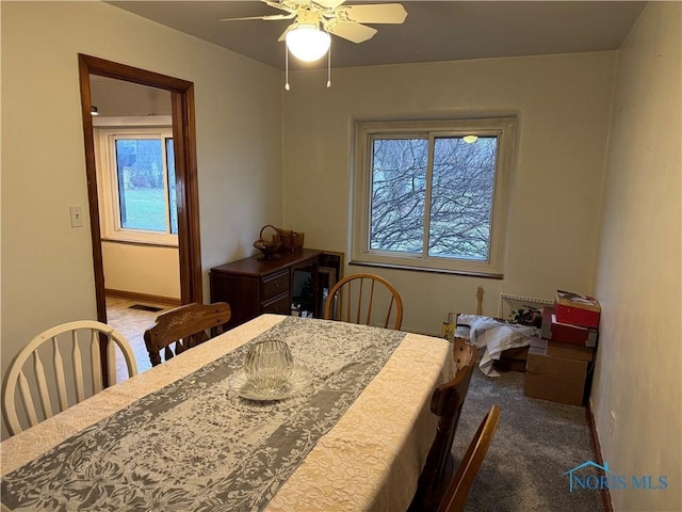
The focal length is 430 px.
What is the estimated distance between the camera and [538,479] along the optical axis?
2.09 metres

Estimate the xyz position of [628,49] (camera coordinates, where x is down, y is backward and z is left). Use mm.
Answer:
(-1248, -2629, -1738)

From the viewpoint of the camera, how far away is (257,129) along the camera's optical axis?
368cm

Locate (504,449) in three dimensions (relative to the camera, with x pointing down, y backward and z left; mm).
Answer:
(1034, -2322, -874)

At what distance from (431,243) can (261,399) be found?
9.23 ft

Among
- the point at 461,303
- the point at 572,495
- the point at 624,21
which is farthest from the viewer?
the point at 461,303

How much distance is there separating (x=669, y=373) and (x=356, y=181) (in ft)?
9.90

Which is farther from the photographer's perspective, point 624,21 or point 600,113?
point 600,113

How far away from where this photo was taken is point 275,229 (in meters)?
3.90

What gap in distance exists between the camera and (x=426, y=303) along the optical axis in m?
3.83

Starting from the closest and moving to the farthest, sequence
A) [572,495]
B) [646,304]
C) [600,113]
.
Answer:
[646,304] → [572,495] → [600,113]

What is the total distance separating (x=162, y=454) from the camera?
1099mm

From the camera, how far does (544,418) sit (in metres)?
2.63

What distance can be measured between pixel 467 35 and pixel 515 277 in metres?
1.85

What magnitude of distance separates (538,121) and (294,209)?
2203mm

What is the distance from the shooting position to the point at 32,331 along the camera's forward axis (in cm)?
215

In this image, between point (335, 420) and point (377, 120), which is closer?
point (335, 420)

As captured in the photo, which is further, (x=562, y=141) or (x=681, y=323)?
(x=562, y=141)

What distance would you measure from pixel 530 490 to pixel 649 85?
76.0 inches

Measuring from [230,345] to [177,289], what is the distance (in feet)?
10.6

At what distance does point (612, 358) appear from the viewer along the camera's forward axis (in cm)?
219

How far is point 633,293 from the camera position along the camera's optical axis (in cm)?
189

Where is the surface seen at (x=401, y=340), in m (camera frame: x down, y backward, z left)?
(0.37, -1.91, -0.26)
